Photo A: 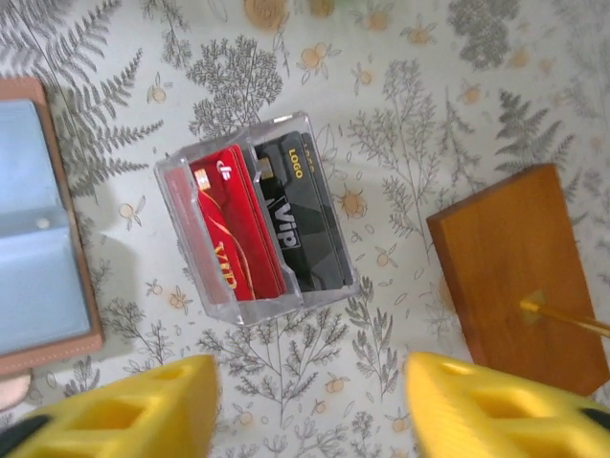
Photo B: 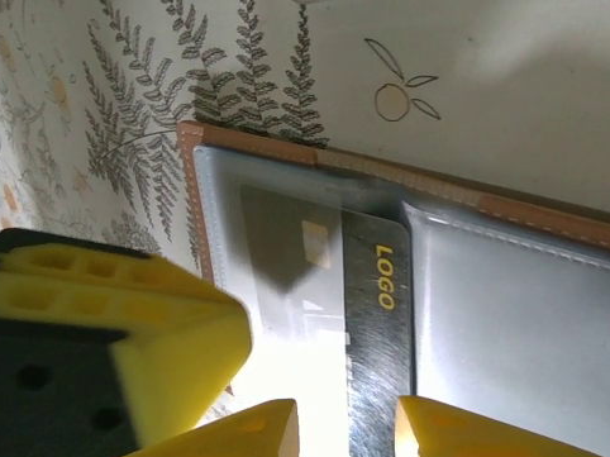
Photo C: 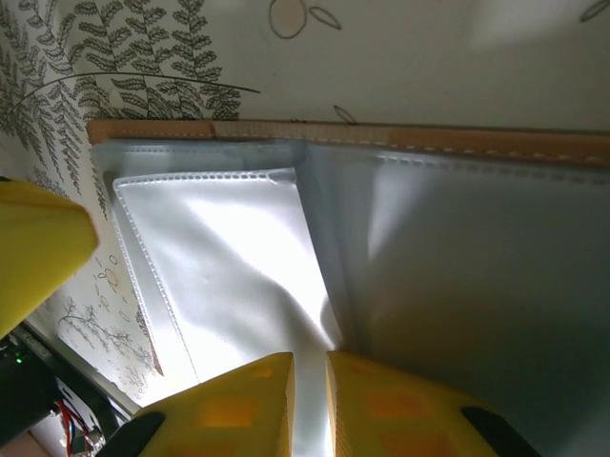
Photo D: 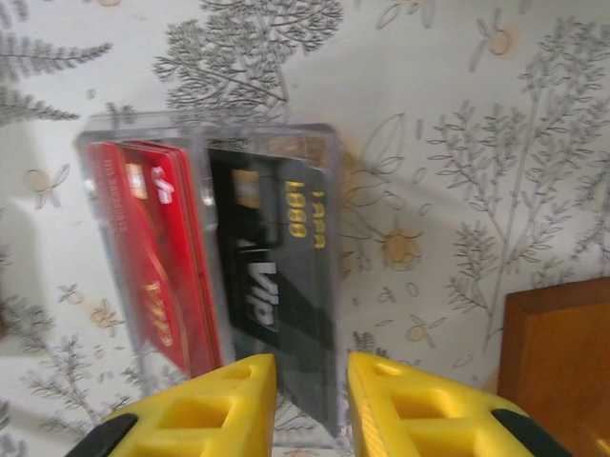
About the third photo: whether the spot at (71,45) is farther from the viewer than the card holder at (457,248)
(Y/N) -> Y
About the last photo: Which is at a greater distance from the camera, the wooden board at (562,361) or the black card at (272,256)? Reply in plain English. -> Of the wooden board at (562,361) and the black card at (272,256), the more distant from the viewpoint is the wooden board.
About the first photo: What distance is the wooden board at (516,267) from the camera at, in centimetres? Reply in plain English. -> The distance from the camera to the wooden board at (516,267) is 29.7 centimetres.
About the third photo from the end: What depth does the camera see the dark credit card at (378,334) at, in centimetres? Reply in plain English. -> Looking through the camera, the dark credit card at (378,334) is about 12.1 centimetres away.
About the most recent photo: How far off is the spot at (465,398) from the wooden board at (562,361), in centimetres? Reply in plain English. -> The vector from the wooden board at (562,361) to the spot at (465,398) has a length of 15.3 centimetres.
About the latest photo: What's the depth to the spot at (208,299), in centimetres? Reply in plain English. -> As far as I can tell, the spot at (208,299) is 11.2 centimetres from the camera.
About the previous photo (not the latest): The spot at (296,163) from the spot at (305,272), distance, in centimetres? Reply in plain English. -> distance from the spot at (296,163) to the spot at (305,272) is roughly 2.5 centimetres
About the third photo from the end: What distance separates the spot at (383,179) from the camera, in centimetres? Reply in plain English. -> The distance between the camera and the spot at (383,179) comes out to 10.8 centimetres.
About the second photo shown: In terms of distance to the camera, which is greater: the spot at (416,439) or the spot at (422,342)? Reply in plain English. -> Out of the spot at (416,439) and the spot at (422,342), the one further from the camera is the spot at (422,342).
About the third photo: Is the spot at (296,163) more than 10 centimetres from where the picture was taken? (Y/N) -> N
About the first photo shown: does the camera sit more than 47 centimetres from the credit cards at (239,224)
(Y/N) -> N
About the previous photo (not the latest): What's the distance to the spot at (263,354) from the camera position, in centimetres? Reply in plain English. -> The depth of the spot at (263,354) is 10.8 centimetres.
